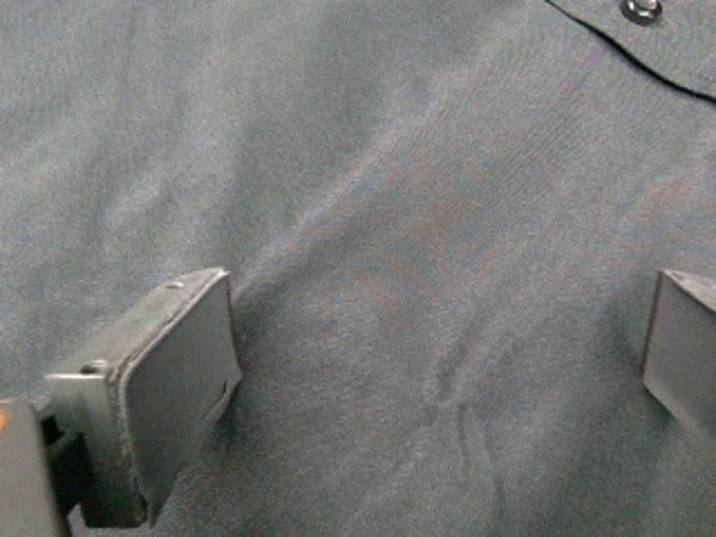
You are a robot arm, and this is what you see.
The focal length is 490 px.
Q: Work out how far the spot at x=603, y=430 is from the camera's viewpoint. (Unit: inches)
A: The spot at x=603, y=430 sits about 4 inches away.
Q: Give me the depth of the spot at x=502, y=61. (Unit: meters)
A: Maybe 0.12 meters.
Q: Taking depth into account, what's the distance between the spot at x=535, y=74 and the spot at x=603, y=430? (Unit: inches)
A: 3 inches or so.
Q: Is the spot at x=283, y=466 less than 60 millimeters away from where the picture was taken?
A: no
